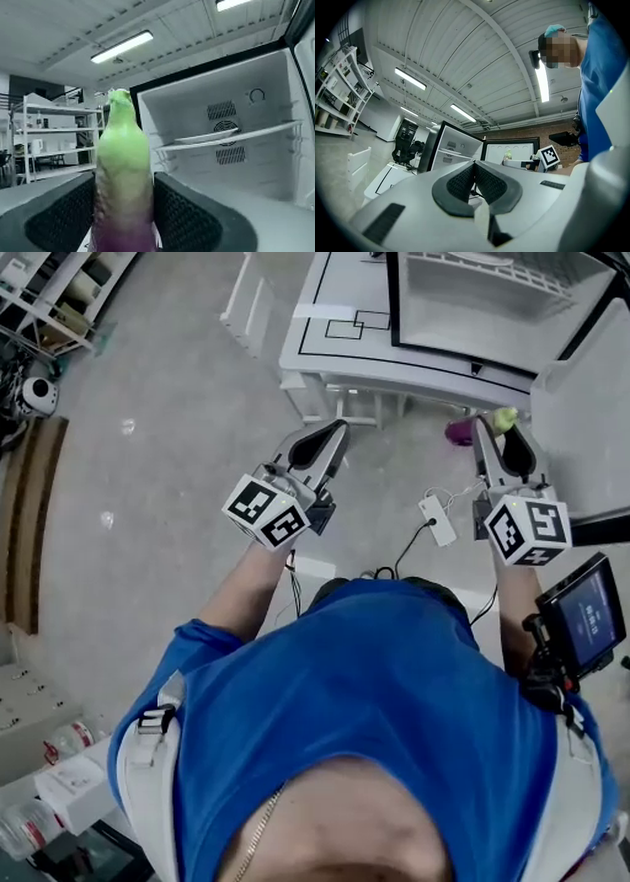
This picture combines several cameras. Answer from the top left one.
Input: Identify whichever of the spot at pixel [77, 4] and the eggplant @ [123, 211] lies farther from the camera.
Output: the spot at pixel [77, 4]
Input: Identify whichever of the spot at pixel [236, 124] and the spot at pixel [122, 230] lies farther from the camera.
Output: the spot at pixel [236, 124]
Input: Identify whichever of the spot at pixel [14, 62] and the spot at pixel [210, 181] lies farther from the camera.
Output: the spot at pixel [14, 62]
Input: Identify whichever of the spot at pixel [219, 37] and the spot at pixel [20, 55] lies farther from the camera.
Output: the spot at pixel [219, 37]
